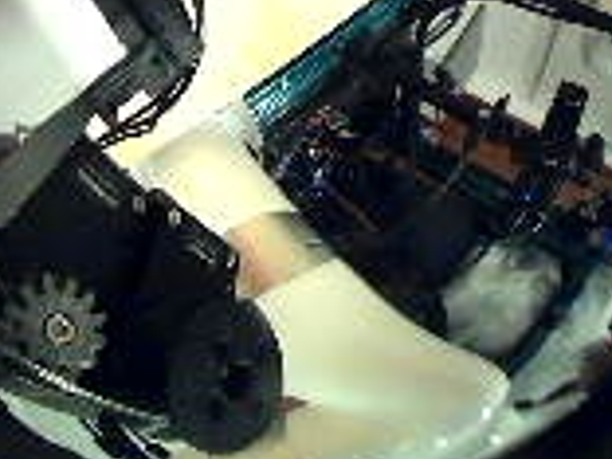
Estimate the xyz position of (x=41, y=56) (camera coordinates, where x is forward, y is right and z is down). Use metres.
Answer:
(0.098, -0.129, -0.060)

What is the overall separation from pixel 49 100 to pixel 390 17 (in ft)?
1.27

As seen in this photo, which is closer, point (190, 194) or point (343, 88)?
point (190, 194)

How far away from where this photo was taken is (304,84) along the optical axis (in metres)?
0.31

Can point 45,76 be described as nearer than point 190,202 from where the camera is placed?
Yes

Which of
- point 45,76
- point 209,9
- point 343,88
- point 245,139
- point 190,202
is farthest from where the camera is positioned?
point 343,88

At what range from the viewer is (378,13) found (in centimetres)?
30.3

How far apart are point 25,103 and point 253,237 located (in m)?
0.15

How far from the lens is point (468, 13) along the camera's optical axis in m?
1.00

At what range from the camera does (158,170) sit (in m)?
0.21

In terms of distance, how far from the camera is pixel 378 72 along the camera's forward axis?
1.100ft

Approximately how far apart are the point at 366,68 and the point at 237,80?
20.8 centimetres

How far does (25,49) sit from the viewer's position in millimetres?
90

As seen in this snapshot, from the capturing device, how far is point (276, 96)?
29.1 cm

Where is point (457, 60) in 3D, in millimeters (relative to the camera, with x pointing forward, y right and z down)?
(1065, 633, -551)

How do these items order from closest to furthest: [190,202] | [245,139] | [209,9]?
[209,9] < [190,202] < [245,139]

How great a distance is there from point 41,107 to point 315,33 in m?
0.20

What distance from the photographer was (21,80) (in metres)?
0.10

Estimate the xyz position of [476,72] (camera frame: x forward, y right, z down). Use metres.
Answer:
(1.398, 0.919, -0.637)

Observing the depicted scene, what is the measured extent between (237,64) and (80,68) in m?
0.10

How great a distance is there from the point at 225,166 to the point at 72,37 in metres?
0.13

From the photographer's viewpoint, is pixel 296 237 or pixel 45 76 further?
pixel 296 237

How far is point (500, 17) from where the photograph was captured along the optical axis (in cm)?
102.6
